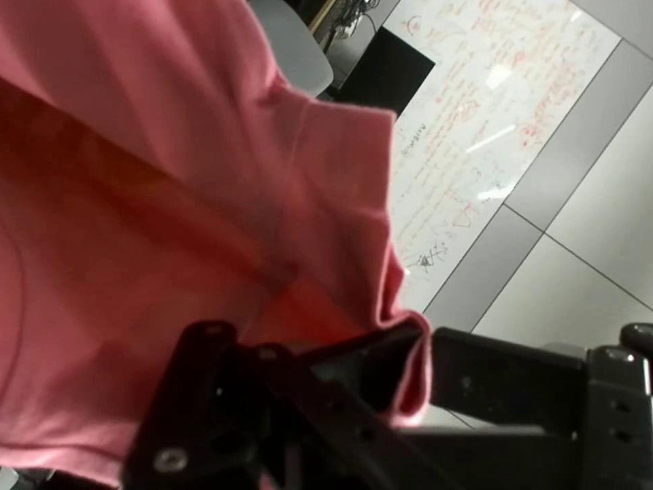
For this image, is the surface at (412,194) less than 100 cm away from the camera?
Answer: nope
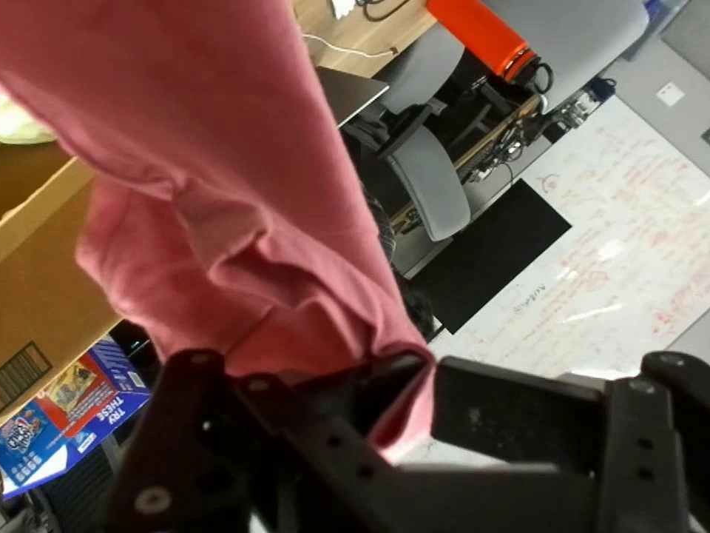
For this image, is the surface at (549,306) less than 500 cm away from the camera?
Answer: yep
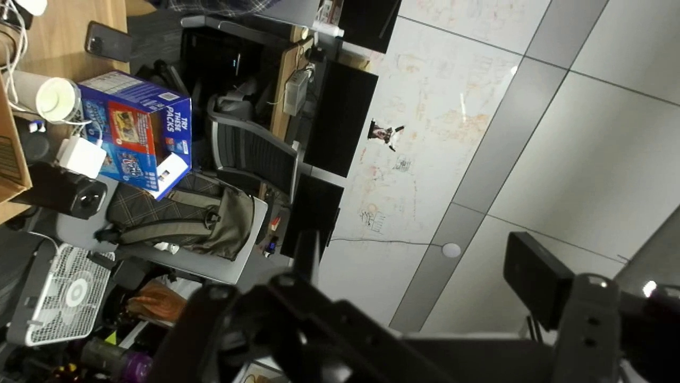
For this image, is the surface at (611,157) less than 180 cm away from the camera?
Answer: nope
